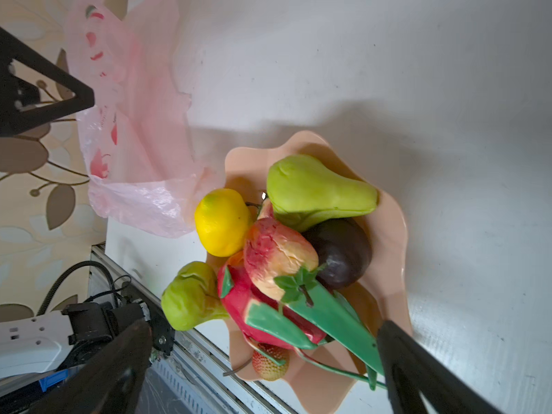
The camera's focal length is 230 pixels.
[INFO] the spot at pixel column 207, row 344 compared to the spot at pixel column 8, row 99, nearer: the spot at pixel column 8, row 99
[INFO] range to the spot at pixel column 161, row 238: 45 cm
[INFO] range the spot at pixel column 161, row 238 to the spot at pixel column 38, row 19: 52 cm
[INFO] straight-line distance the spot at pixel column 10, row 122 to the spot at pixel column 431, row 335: 40 cm
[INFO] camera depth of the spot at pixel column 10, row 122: 17 cm
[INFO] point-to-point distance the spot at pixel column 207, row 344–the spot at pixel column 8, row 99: 37 cm
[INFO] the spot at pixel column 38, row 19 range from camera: 46 cm
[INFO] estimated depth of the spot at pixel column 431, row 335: 22 cm
